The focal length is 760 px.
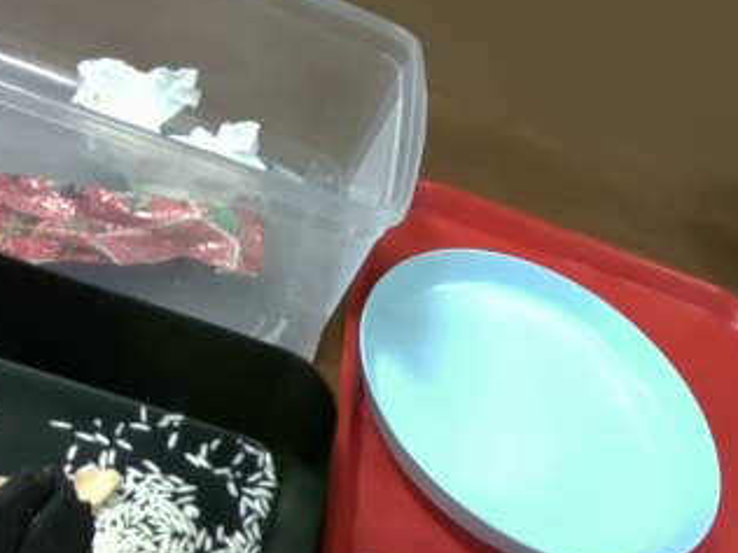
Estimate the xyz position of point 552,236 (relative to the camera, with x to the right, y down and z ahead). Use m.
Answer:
(0.119, -0.026, 0.481)

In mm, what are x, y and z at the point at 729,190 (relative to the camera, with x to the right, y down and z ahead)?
(322, -77, 643)

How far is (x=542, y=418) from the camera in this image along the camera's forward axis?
360 mm

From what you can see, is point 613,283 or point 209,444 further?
point 613,283

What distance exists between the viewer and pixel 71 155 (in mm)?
245

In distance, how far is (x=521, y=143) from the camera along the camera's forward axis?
60.1 centimetres

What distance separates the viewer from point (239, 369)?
28.2 centimetres

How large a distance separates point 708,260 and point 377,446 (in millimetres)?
375

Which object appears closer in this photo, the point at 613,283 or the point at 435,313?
the point at 435,313

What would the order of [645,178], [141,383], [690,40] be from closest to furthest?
1. [141,383]
2. [690,40]
3. [645,178]

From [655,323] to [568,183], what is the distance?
0.157m

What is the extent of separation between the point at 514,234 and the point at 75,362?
0.919ft

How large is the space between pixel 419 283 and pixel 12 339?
0.626 ft

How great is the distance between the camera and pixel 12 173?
0.838ft

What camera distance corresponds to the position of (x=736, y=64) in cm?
57.1

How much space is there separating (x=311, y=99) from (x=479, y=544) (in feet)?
0.800

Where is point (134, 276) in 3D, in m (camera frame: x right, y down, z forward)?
(-0.082, 0.000, 0.279)

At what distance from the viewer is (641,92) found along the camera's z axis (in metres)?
0.591

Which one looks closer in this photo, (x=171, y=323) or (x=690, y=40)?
(x=171, y=323)

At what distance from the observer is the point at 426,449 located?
1.050 feet

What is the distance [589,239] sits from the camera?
0.488m

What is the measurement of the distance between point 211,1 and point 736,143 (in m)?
0.455

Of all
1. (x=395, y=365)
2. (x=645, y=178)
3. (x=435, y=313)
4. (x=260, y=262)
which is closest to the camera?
(x=260, y=262)
